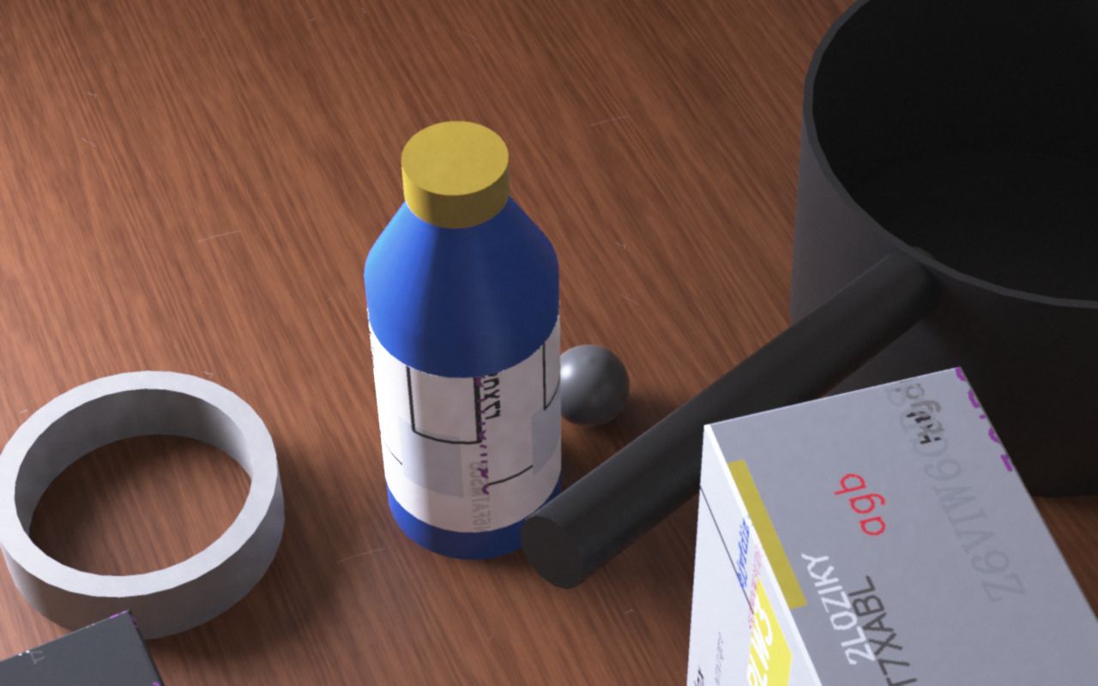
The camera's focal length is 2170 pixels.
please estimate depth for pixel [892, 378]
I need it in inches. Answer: 27.7 inches.
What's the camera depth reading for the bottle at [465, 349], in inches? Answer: 24.6 inches.
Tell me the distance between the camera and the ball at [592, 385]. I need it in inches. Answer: 28.3 inches.
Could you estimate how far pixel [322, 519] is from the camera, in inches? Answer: 28.1 inches.
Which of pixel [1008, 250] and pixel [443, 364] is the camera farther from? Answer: Pixel [1008, 250].
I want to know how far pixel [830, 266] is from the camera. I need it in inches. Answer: 27.6 inches.
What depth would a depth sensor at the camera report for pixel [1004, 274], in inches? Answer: 30.6 inches.
